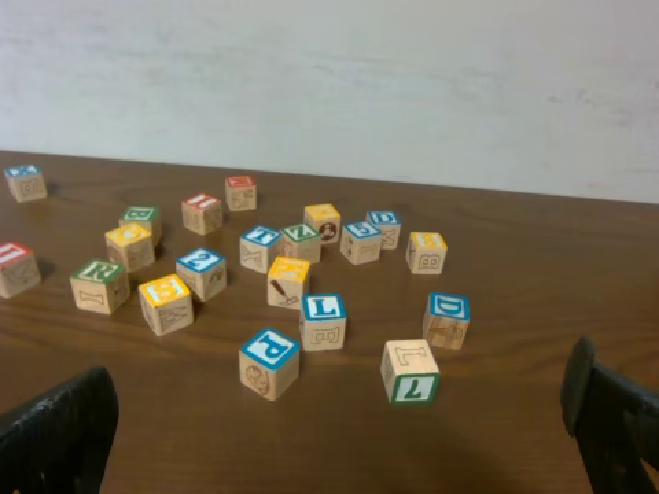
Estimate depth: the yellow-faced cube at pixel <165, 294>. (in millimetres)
330 mm from the camera.
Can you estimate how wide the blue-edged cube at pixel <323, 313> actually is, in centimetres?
Best guess: 3 cm.
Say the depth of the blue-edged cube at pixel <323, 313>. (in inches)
About 13 in.
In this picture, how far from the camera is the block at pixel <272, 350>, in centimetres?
About 29 cm from the camera.
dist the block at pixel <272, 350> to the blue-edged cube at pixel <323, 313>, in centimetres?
It comes to 5 cm.
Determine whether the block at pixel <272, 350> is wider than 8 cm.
No
